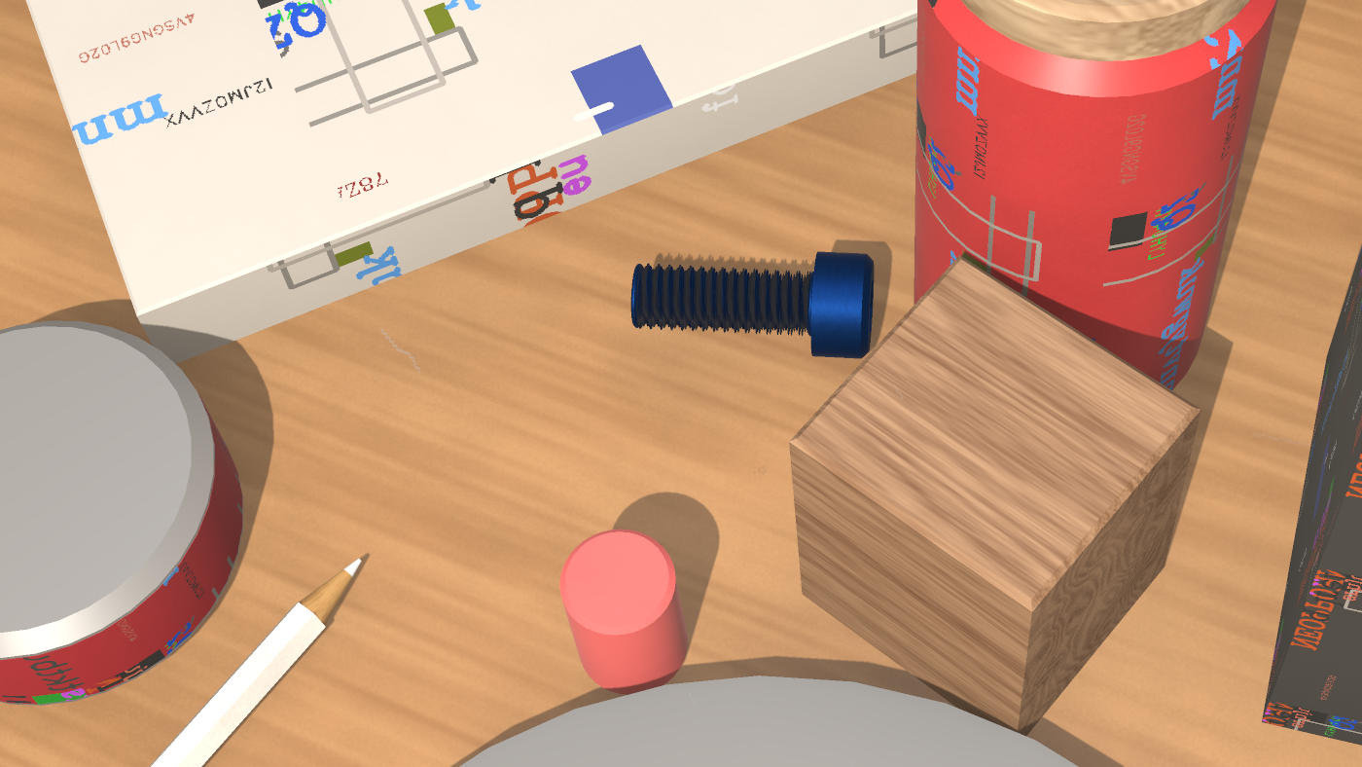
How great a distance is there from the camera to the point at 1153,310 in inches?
19.17

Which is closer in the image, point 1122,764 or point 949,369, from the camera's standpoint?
point 949,369

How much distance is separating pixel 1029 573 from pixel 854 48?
0.181m

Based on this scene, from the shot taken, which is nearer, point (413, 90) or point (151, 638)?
point (151, 638)

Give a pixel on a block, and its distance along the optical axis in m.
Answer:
[988, 495], 0.443 m

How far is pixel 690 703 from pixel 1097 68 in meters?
0.164

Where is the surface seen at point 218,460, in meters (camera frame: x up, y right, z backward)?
(-0.017, -0.104, -0.516)

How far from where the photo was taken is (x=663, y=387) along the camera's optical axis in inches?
21.57

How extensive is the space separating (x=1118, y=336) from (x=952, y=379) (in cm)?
5.3

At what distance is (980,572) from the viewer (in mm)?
436

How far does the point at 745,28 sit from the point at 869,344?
3.46 inches

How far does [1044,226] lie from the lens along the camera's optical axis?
17.96 inches

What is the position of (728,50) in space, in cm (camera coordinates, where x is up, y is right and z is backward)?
(8.2, 1.2, -56.5)

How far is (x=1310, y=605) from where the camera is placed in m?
0.440

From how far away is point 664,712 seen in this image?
0.491 meters

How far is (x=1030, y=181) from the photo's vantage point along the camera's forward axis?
0.445 m

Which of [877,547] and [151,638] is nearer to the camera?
[877,547]

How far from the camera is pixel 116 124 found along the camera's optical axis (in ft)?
1.866
